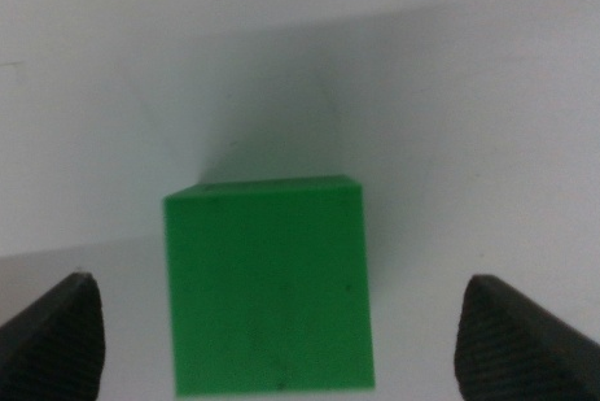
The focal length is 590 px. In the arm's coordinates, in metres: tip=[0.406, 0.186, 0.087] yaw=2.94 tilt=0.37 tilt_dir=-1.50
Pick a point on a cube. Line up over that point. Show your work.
Cube: pixel (267, 283)
Spot straight below the gripper: (284, 296)
Gap right in the image: about -0.005 m
Gap up in the image: about 0.002 m
Image right, in the arm's axes = (cos(yaw), sin(yaw)) = (cos(2.94), sin(2.94)) = (-0.980, 0.200)
Image up, in the arm's axes = (-sin(yaw), cos(yaw)) = (-0.200, -0.980)
Move = gap right * image right + gap up * image up = -0.005 * (-0.980, 0.200) + 0.002 * (-0.200, -0.980) = (0.004, -0.003) m
Target = tip + move = (0.406, 0.186) + (0.004, -0.003) = (0.410, 0.183) m
Length of the move = sqrt(0.004^2 + (-0.003)^2) = 0.005 m
Lined up before the move (within 0.02 m)? 0.005 < 0.02, so yes
